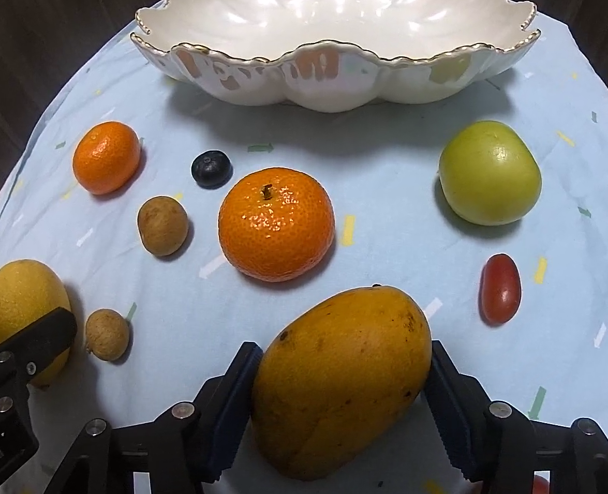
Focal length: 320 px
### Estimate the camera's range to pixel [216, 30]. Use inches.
The depth is 8.7in.

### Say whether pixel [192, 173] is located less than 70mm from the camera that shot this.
no

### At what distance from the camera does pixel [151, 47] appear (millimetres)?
134mm, roughly.

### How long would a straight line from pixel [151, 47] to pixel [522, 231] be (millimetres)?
I'd say 216mm.

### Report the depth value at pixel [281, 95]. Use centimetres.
14.7cm, roughly.

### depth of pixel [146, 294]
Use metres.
Around 0.139m.

